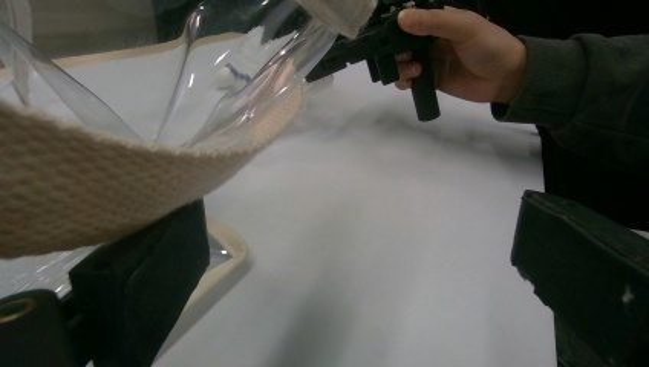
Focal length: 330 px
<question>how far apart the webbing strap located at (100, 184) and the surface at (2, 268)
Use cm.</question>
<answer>17 centimetres.</answer>
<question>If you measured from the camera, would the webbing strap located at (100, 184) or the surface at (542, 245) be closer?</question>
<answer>The webbing strap located at (100, 184).</answer>
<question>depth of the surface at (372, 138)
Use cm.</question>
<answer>33 centimetres.</answer>
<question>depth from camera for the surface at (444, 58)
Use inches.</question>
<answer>13 inches.</answer>
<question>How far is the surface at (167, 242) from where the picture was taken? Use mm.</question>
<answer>64 millimetres.</answer>
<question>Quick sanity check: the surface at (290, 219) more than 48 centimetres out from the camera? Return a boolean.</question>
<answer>False</answer>
